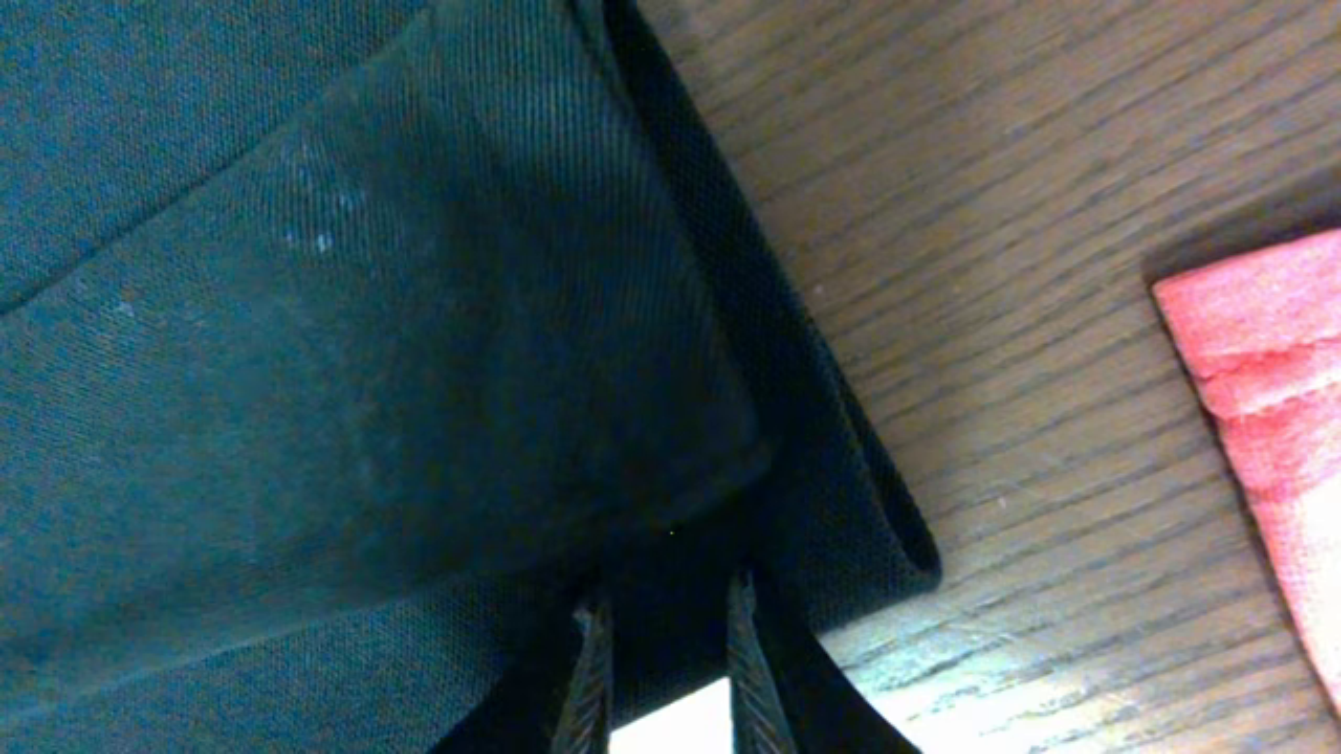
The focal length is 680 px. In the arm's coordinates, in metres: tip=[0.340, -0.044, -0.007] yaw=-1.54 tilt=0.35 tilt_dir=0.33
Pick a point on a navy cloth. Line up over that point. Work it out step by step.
Navy cloth: at (422, 375)
Spot straight below the gripper: (667, 605)
Gap right in the image ~ -0.037 m
Gap up in the image ~ 0.034 m
Image right, in the arm's axes = (cos(yaw), sin(yaw)) = (cos(-1.54), sin(-1.54)) = (0.031, -1.000)
Image up, in the arm's axes = (-sin(yaw), cos(yaw)) = (1.000, 0.031)
Move = gap right * image right + gap up * image up = -0.037 * (0.031, -1.000) + 0.034 * (1.000, 0.031) = (0.033, 0.038) m
Goal = tip + move = (0.340, -0.044) + (0.033, 0.038) = (0.373, -0.006) m
Length of the move = sqrt(0.033**2 + 0.038**2) = 0.050 m
Already lined up (within 0.02 m)? 0.050 >= 0.02, so no
